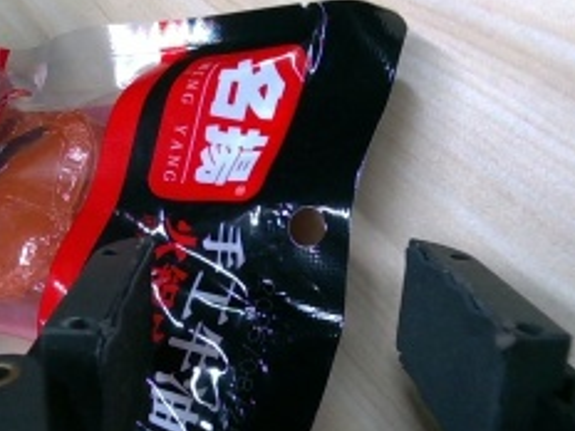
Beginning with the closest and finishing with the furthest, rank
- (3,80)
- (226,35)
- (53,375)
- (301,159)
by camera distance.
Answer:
1. (53,375)
2. (301,159)
3. (226,35)
4. (3,80)

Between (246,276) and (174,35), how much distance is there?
2.93 inches

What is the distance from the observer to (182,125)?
0.128 m

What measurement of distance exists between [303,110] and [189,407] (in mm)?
60

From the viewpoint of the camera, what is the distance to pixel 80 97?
0.148 m

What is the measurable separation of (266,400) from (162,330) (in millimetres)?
26

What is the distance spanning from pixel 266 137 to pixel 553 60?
0.066 meters

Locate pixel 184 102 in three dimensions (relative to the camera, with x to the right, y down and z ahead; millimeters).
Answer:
(-25, -27, 129)

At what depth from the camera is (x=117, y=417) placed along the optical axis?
0.072 meters

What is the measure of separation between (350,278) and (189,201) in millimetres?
41

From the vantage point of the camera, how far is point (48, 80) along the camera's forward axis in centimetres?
15.7

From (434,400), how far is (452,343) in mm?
12

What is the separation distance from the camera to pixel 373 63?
106 millimetres

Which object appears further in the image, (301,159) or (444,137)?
(444,137)

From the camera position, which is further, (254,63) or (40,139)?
(40,139)

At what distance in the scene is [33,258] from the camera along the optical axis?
0.420 ft

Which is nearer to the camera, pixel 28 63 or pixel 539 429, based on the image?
pixel 539 429

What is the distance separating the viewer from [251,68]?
116mm

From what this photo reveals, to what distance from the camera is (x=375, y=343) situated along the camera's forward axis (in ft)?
0.382

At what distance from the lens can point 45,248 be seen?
12.9 cm

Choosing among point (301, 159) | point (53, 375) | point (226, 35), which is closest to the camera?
point (53, 375)

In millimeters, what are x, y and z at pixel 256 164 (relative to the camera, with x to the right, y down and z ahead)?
(-7, -11, 116)

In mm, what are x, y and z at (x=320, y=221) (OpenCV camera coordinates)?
(6, 1, 98)
